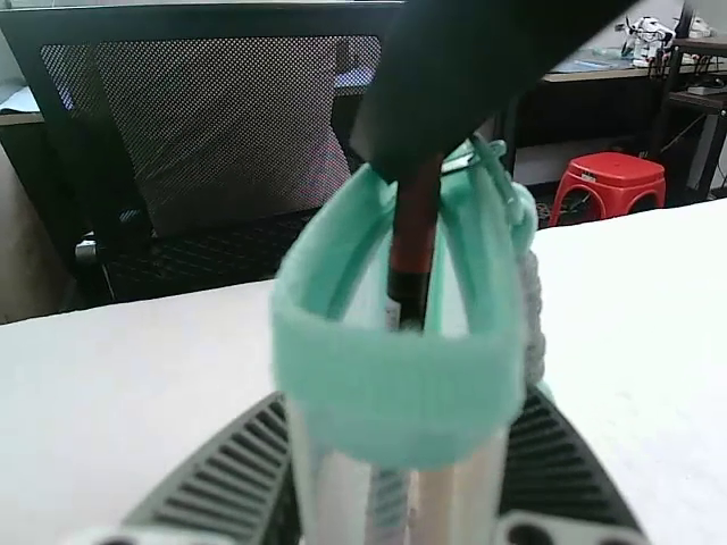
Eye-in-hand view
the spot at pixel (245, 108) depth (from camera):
64 centimetres
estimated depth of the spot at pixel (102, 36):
55 centimetres
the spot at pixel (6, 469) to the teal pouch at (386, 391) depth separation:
21 centimetres
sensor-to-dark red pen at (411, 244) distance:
13 centimetres
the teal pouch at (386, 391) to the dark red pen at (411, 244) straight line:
4 centimetres
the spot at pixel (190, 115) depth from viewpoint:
63 centimetres
